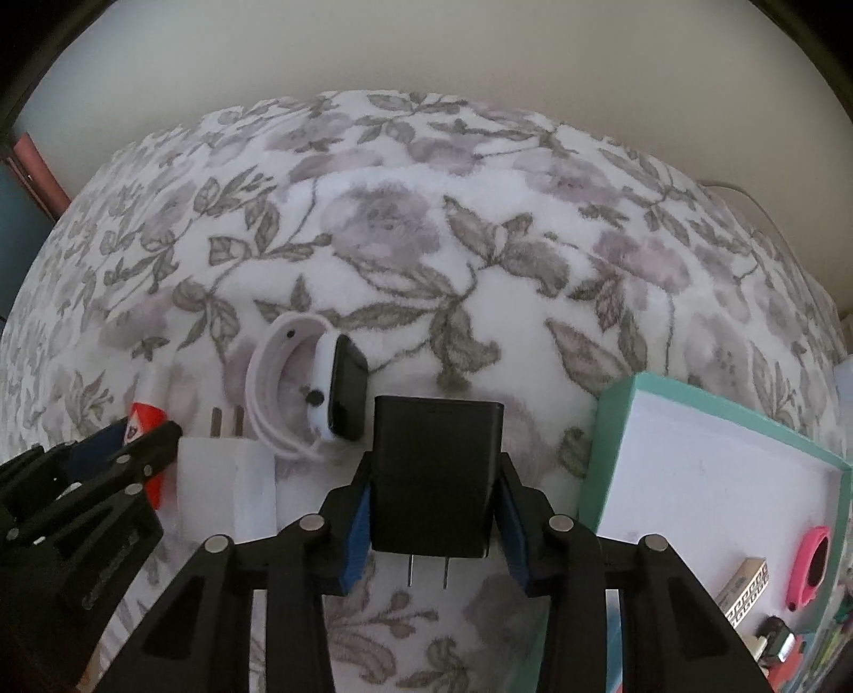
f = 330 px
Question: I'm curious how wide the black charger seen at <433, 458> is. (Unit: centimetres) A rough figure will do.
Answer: Around 4 cm, I'd say.

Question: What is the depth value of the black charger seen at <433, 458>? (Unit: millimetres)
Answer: 98 mm, roughly.

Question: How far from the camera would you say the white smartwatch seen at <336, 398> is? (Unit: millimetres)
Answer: The depth is 106 mm.

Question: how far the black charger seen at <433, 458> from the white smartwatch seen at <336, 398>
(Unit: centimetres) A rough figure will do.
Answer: Roughly 4 cm.

